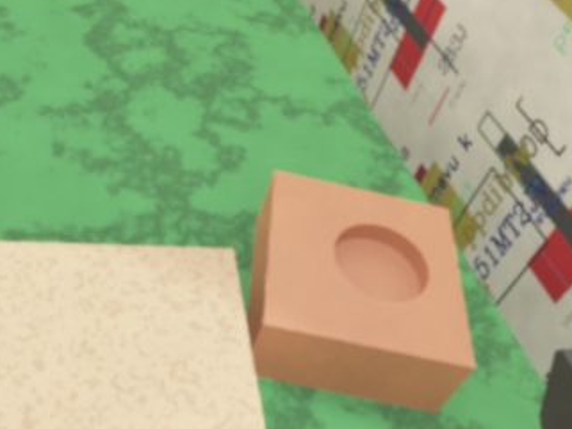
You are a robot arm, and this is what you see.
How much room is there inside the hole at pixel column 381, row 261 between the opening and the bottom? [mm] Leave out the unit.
12
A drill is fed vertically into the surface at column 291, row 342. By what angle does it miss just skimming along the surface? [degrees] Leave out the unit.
0
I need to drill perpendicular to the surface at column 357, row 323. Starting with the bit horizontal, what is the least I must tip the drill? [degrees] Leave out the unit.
90
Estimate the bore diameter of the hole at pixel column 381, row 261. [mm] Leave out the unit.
49
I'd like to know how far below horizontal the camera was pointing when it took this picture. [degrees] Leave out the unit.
45
